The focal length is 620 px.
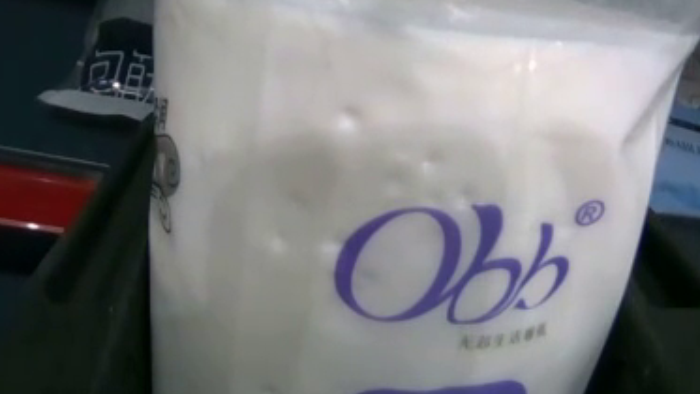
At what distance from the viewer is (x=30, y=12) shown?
387 mm

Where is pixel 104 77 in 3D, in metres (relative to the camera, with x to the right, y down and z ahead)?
(-0.142, -0.068, 0.337)

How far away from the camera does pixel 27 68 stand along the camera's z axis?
0.37m

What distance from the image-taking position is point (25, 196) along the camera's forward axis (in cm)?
34.2

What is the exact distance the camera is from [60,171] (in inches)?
13.52

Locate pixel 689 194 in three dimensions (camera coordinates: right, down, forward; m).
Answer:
(0.238, -0.003, 0.451)

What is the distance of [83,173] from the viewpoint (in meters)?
0.35

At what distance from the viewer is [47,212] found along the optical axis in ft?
1.14

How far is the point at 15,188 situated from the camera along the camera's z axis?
339 millimetres

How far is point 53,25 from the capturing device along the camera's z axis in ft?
1.27

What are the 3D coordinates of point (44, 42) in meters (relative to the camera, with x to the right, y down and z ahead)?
(-0.202, -0.101, 0.379)

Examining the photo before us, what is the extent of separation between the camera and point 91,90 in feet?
1.09
